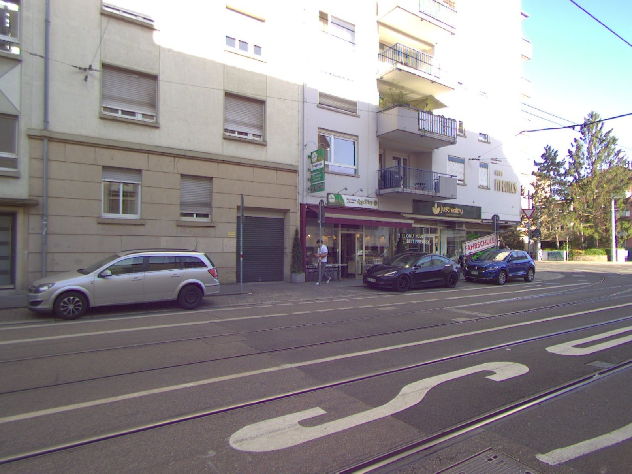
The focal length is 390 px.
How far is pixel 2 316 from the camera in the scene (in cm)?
845

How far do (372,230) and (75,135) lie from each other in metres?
13.4

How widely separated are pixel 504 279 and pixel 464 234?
7.65m

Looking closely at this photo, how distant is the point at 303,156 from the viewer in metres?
16.9

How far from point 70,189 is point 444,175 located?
1626 cm

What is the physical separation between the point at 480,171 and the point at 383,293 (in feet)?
48.4

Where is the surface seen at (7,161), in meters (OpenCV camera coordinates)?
(-11.03, -2.59, 13.89)

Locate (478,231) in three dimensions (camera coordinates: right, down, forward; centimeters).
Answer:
(1102, -35, 2650)

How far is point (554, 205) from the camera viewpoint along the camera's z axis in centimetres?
6696

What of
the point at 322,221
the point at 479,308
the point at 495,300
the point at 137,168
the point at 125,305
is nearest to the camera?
the point at 479,308

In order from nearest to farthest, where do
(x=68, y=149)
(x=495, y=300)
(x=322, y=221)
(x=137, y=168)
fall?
(x=495, y=300) → (x=68, y=149) → (x=137, y=168) → (x=322, y=221)

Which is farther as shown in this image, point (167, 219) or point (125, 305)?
point (167, 219)

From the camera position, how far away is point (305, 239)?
17.9 metres

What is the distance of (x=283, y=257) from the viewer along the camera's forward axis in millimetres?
16475

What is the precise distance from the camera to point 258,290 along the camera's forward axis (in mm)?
13177

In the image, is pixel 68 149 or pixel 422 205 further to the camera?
pixel 422 205

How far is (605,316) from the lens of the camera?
27.6 ft

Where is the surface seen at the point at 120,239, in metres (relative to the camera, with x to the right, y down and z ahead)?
(-6.48, 0.08, 12.87)

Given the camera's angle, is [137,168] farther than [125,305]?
Yes

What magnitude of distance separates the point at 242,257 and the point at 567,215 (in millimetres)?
67049

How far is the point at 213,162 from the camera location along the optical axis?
14615 millimetres

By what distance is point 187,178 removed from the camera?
1429 cm

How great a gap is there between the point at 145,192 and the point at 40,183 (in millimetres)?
2954
